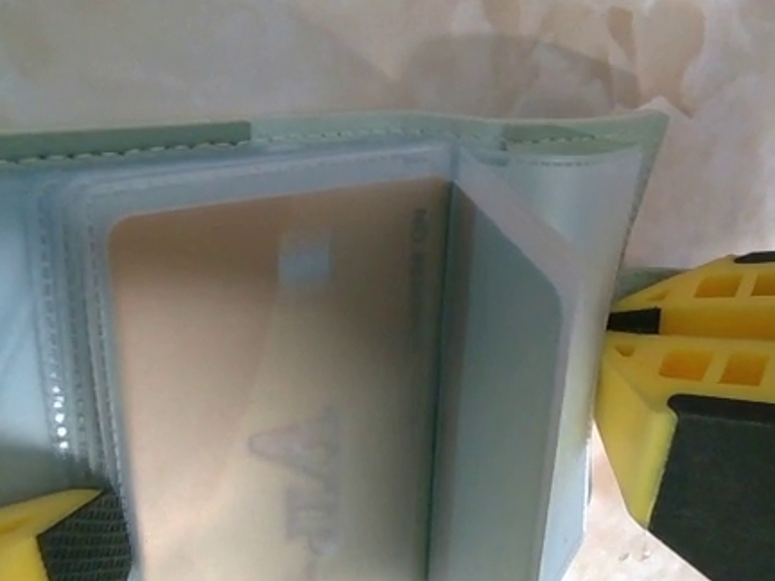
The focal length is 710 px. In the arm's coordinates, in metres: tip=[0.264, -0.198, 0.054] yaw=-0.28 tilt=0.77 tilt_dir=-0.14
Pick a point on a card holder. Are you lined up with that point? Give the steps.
Card holder: at (320, 355)
Going straight down, the gripper lands at: (308, 424)
Offset right in the picture ~ 0.003 m
Offset up in the picture ~ 0.012 m
Picture right, in the arm's axes = (cos(yaw), sin(yaw)) = (cos(-0.28), sin(-0.28)) = (0.961, -0.276)
Picture up, in the arm's axes = (-sin(yaw), cos(yaw)) = (0.276, 0.961)
Move = offset right * picture right + offset up * picture up = 0.003 * (0.961, -0.276) + 0.012 * (0.276, 0.961) = (0.006, 0.011) m
Goal = tip + move = (0.264, -0.198) + (0.006, 0.011) = (0.270, -0.187) m
Length of the move = sqrt(0.006**2 + 0.011**2) = 0.013 m
Lined up (within 0.02 m)? 0.013 < 0.02, so yes
